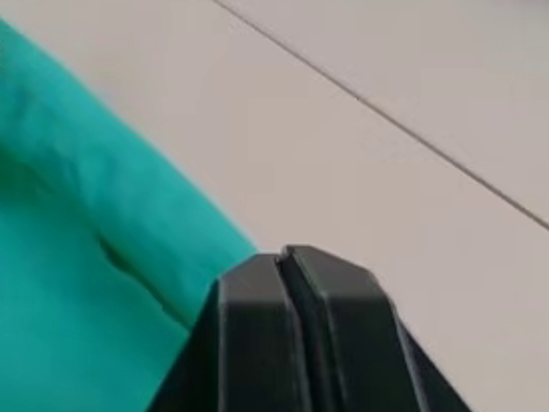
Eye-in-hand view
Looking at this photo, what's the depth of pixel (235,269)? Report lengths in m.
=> It's 0.082 m away.
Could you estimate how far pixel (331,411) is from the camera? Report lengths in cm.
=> It's about 6.4 cm away.
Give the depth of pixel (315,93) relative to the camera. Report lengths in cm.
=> The camera is 33.0 cm from pixel (315,93).
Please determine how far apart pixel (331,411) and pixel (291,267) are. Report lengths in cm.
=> Close to 2.3 cm.
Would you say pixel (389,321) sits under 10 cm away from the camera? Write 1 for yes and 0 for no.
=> 1
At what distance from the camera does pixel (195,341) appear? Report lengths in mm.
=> 71 mm or so.
